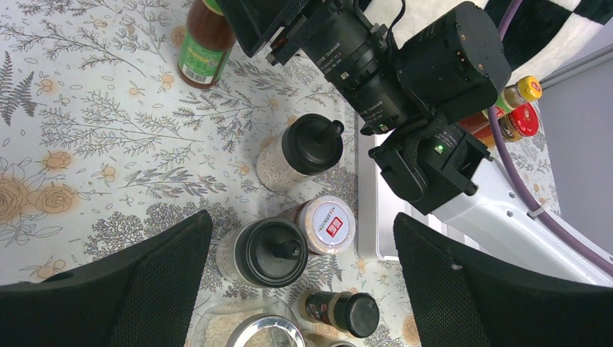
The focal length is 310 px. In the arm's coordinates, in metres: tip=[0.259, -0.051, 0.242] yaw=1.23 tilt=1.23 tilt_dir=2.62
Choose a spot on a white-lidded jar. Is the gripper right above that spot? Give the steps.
White-lidded jar: pixel (324, 218)
Going straight down, the gripper lands at: (232, 243)
Offset right in the picture ≈ 0.092 m
Offset up in the picture ≈ 0.030 m
Picture right, in the arm's axes = (cos(yaw), sin(yaw)) = (cos(1.23), sin(1.23)) = (0.334, 0.942)
Picture up, in the arm's axes = (-sin(yaw), cos(yaw)) = (-0.942, 0.334)
Move = offset right × picture right + offset up × picture up = 0.092 × (0.334, 0.942) + 0.030 × (-0.942, 0.334) = (0.002, 0.097) m
Target = tip + move = (0.259, -0.051) + (0.002, 0.097) = (0.261, 0.046) m
Length of the move = √(0.002² + 0.097²) = 0.097 m
Lined up (within 0.02 m)? 0.097 ≥ 0.02, so no
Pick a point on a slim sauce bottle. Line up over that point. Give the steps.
Slim sauce bottle: pixel (209, 40)
Going straight down, the gripper lands at: (232, 243)
Offset right in the picture ≈ -0.039 m
Offset up in the picture ≈ 0.196 m
Picture right, in the arm's axes = (cos(yaw), sin(yaw)) = (cos(1.23), sin(1.23)) = (0.334, 0.942)
Picture up, in the arm's axes = (-sin(yaw), cos(yaw)) = (-0.942, 0.334)
Move = offset right × picture right + offset up × picture up = -0.039 × (0.334, 0.942) + 0.196 × (-0.942, 0.334) = (-0.198, 0.029) m
Target = tip + move = (0.259, -0.051) + (-0.198, 0.029) = (0.061, -0.022) m
Length of the move = √((-0.198)² + 0.029²) = 0.200 m
Lined up to begin with (within 0.02 m)? 0.200 ≥ 0.02, so no
